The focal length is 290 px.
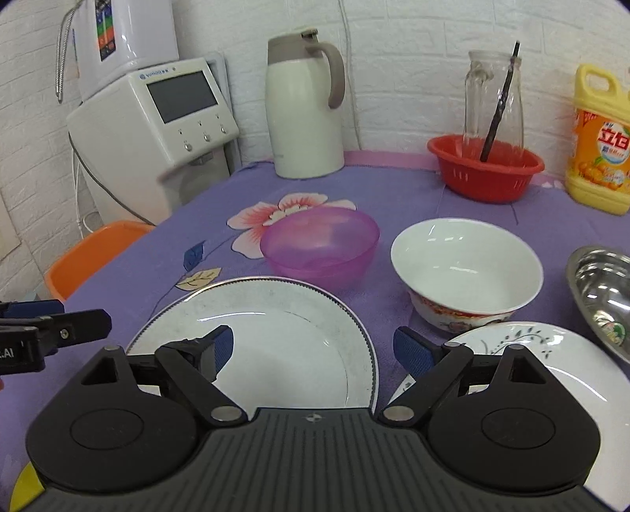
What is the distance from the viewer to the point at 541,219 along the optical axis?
0.304 m

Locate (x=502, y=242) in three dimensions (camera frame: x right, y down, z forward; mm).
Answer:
(151, -11, 203)

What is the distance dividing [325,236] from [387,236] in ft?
0.234

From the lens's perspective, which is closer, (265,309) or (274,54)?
(265,309)

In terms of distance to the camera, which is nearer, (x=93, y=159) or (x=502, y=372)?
(x=502, y=372)

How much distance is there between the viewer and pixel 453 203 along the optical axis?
36.1 centimetres

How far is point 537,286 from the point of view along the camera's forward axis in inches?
5.90

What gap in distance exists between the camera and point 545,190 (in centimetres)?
37.1

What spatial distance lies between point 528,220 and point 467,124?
15.5 centimetres

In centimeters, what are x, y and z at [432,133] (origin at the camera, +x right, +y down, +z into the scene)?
(22.1, -23.0, 48.7)

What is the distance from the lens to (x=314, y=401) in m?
0.159

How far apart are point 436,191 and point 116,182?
0.682 metres

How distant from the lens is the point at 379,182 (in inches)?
17.40

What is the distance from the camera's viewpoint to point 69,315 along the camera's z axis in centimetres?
11.2

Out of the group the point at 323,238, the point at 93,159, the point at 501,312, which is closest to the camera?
the point at 501,312

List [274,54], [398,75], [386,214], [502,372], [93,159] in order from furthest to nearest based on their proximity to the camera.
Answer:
[93,159], [398,75], [274,54], [386,214], [502,372]

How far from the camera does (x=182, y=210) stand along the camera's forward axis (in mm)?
450

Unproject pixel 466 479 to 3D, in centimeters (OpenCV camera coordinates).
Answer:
(2.6, 3.8, 3.4)

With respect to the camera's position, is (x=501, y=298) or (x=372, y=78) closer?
(x=501, y=298)

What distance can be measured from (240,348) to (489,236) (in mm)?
214

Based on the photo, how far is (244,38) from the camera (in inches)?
19.73

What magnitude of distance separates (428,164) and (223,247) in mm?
379

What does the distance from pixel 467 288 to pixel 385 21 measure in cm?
48.0
